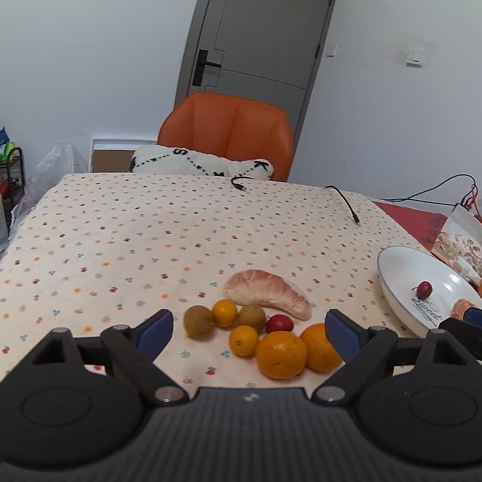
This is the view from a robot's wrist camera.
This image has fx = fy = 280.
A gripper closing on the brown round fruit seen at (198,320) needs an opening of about 2.4 cm.
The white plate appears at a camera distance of 36.3 cm.
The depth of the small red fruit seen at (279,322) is 22.8 cm.
